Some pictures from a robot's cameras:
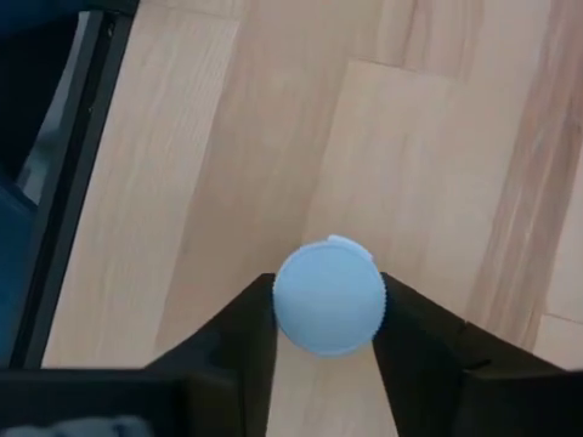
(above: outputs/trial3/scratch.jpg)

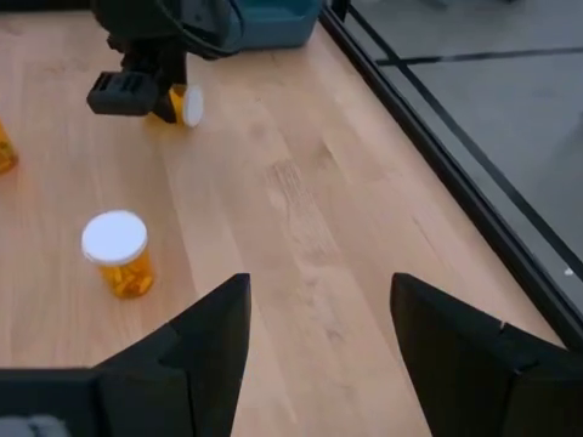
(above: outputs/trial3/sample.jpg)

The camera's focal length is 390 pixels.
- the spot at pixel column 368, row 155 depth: 0.469 meters
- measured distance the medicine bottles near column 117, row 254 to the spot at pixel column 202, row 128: 0.228 meters
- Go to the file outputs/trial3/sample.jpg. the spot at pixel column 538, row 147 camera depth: 1.971 meters
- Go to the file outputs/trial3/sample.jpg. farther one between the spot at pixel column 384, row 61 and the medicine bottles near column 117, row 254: the spot at pixel column 384, row 61
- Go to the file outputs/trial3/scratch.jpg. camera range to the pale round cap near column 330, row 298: 0.089 meters
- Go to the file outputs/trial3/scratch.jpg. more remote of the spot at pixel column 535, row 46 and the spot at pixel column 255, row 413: the spot at pixel column 535, row 46
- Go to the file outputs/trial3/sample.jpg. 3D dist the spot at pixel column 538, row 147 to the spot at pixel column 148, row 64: 2.126 meters
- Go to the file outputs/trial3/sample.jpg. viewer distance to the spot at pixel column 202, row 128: 0.457 meters
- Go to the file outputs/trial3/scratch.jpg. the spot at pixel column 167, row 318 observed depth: 0.157 meters
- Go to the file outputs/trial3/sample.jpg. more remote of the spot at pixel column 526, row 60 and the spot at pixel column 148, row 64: the spot at pixel column 526, row 60
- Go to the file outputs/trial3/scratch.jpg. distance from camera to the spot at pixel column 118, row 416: 0.036 meters
